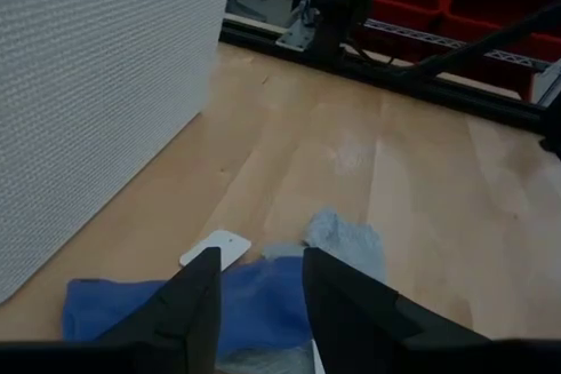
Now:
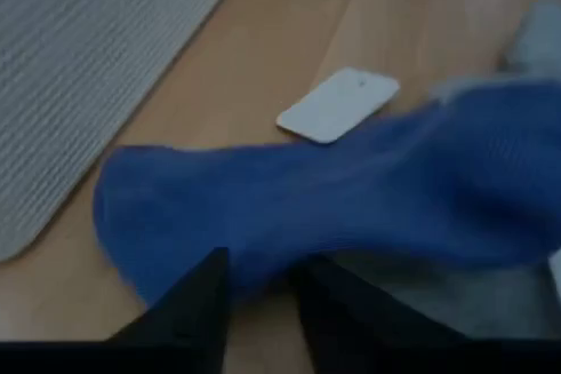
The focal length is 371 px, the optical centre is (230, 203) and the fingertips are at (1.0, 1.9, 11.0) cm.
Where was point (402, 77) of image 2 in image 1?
[253, 239]
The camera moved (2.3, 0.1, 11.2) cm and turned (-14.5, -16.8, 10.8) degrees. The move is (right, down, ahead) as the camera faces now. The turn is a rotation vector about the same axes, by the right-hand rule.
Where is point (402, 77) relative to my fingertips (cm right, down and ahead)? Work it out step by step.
Match in image 1: (253, 239)
Lens distortion: small
Without the rotation = (253, 239) rotated by (14.5, 16.8, -10.8) degrees = (366, 127)
Disparity in y = 127 - 77 = 50 px
Pixels from centre = 127 - 203 = -76 px
Depth = (focal length × move down - pixels from centre × move ahead) / disparity = (371 × 0.1 - (-76) × 11.2) / 50 = (37.1 - (-851.2)) / 50 = 888.3 / 50 = 17.8 cm
Right of the camera = (x - centre x) × depth / focal length = (402 - 230) × 17.8 / 371 = 8.3 cm
Down from the camera = (y - centre y) × depth / focal length = (77 - 203) × 17.8 / 371 = -6.0 cm
Offset = (right, down, depth) - fingertips = (8.3, -6.0, 17.8) - (1.0, 1.9, 11.0) = (7.3, -7.9, 6.8) cm
Between the fingers? no
